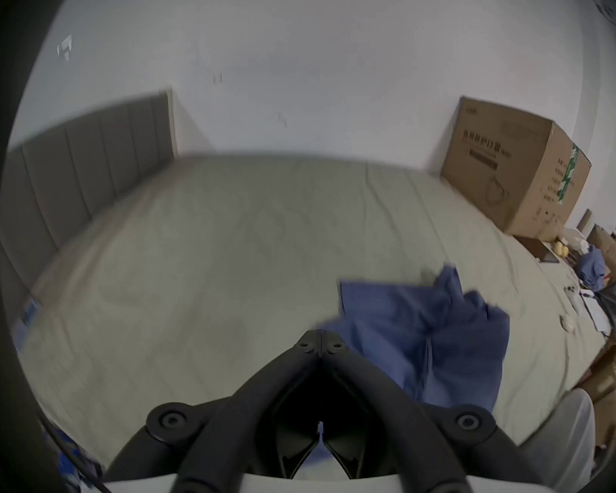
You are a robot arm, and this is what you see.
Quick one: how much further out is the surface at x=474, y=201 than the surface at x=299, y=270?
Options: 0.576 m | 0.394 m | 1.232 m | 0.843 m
0.394 m
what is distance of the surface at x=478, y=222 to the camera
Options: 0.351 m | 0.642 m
0.642 m
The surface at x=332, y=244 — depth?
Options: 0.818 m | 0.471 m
0.471 m
